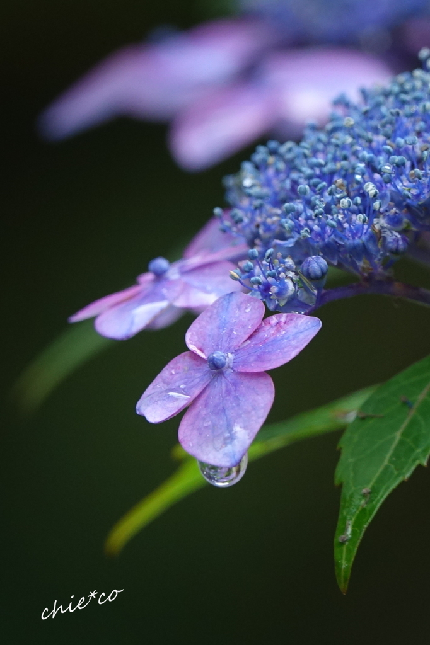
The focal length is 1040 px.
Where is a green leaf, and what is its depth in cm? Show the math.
Pixel: (258, 450)
Edge pixels: (106, 538), (372, 387)
Size in pixels = sqrt((372 - 106)**2 + (538 - 387)**2) = 306 px
True size ~ 6.1 cm
Distance = focal length * true size / size in pixels = 1040 * 6.1 / 306 = 20.7 cm
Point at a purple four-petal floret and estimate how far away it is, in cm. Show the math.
Pixel: (226, 376)
Edge pixels: (180, 441), (278, 313)
Size in pixels = sqrt((278 - 180)**2 + (441 - 313)**2) = 161 px
True size ~ 2.5 cm
Distance = focal length * true size / size in pixels = 1040 * 2.5 / 161 = 16.1 cm
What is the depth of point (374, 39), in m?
0.301
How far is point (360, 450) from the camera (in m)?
0.175
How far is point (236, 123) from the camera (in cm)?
26.6
